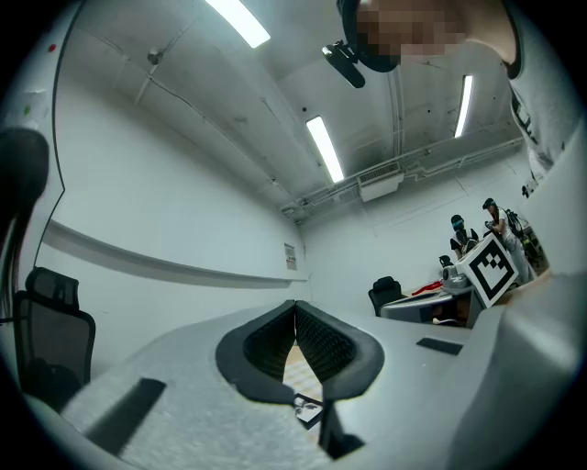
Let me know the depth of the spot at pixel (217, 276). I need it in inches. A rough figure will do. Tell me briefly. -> The depth of the spot at pixel (217, 276) is 57 in.
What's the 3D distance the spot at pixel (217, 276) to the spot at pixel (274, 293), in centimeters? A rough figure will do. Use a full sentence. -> Taking depth into account, the spot at pixel (217, 276) and the spot at pixel (274, 293) are 106 cm apart.
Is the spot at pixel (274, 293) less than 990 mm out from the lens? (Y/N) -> N
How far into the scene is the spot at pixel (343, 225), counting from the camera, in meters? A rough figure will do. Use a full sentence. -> The estimated depth of the spot at pixel (343, 225) from the camera is 3.18 m.
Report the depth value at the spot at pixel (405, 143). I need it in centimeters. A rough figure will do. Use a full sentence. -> The spot at pixel (405, 143) is at a depth of 209 cm.
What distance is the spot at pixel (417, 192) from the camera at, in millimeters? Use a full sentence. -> The range from the camera to the spot at pixel (417, 192) is 2506 mm.
